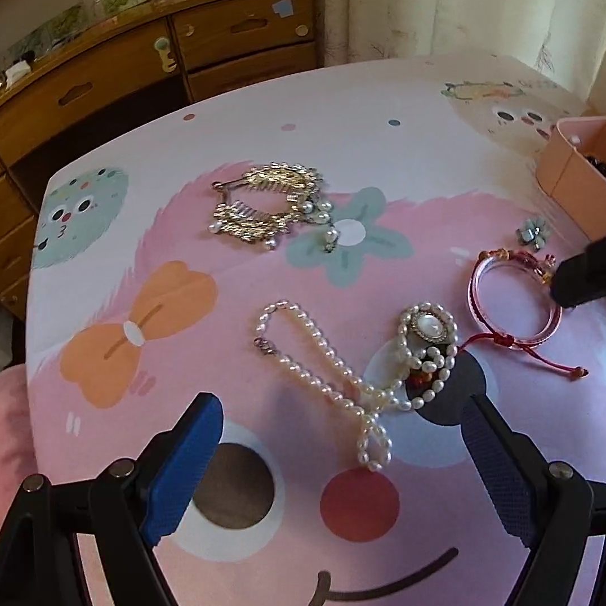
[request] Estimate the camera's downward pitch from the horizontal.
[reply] about 60 deg
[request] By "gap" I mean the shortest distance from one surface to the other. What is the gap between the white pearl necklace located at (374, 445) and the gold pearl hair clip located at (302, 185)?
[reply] about 5.2 cm
